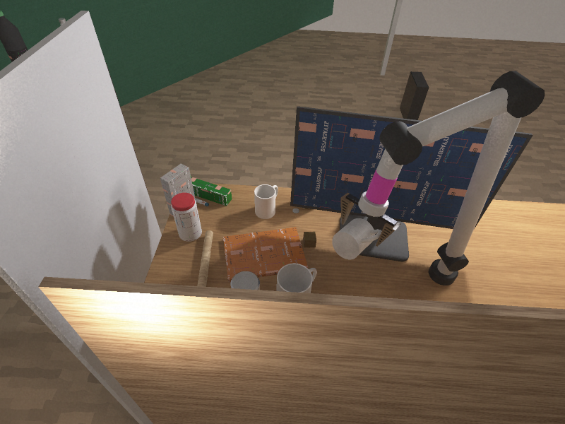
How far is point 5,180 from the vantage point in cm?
69.5

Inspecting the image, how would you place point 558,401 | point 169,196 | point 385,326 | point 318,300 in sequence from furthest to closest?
point 169,196
point 558,401
point 385,326
point 318,300

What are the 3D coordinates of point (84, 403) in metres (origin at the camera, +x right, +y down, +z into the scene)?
(-0.917, 0.888, 1.666)

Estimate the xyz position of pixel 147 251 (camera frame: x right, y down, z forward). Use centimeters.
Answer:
(-53.7, 15.7, 143.7)

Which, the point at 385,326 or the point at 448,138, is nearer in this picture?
the point at 385,326

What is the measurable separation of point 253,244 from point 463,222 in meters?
0.591

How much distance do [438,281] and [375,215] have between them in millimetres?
427

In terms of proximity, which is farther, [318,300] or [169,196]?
[169,196]

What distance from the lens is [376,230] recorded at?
0.834 m

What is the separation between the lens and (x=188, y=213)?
3.431 ft

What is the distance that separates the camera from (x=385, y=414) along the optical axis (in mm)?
1004

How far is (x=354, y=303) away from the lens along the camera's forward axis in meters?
0.599

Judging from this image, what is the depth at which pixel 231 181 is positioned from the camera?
2.768m

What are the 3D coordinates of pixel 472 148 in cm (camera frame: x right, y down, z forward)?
(46.5, -15.7, 88.2)

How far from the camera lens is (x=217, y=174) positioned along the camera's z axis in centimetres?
282.6

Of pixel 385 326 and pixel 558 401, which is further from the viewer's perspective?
pixel 558 401

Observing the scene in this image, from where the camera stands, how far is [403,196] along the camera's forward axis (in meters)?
1.027

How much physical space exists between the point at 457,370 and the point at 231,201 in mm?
836

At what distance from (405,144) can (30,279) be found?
82.4 centimetres

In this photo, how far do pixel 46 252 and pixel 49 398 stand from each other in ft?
4.170

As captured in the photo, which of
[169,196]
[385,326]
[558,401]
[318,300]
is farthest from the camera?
[169,196]

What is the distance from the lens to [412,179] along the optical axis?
98.0 cm

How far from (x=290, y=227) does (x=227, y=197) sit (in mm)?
246
